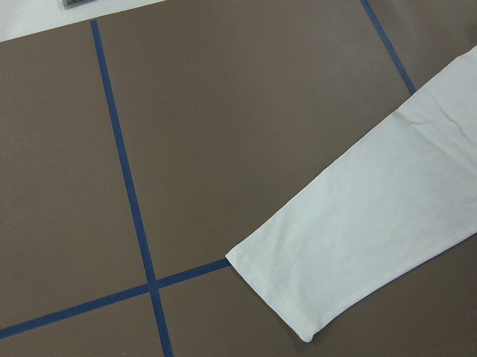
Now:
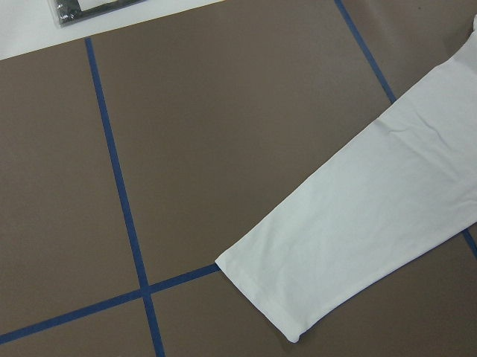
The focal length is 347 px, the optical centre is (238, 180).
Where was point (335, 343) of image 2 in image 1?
[349, 343]
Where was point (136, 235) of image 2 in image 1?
[143, 227]
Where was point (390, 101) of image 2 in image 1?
[409, 92]
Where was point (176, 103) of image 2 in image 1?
[185, 89]
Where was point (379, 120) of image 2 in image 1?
[398, 112]
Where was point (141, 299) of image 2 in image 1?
[148, 294]
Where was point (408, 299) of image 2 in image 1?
[426, 299]
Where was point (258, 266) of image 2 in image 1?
[271, 262]
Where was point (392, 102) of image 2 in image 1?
[412, 93]
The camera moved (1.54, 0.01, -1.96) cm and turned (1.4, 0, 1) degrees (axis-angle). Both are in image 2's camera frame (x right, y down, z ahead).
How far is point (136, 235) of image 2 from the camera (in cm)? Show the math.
Match in image 1: (143, 227)
Lens distortion: small
With the camera's turn undone = (143, 227) rotated by (-1.4, 0, -1) degrees = (144, 237)
Disparity in x = 144 - 136 = 8 px, too small to triangulate
Depth ≈ 43.5 cm
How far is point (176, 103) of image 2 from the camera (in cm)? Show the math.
Match in image 1: (185, 89)
Lens distortion: small
With the camera's turn undone = (185, 89) rotated by (-1.4, 0, -1) degrees = (184, 99)
Disparity in x = 184 - 176 = 8 px, too small to triangulate
Depth ≈ 49.8 cm
